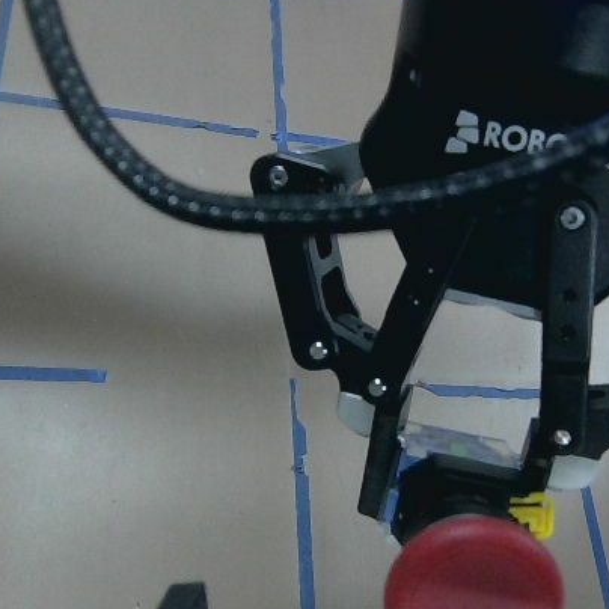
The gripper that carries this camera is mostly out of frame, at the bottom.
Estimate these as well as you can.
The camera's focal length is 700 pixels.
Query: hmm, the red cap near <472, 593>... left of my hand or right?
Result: right
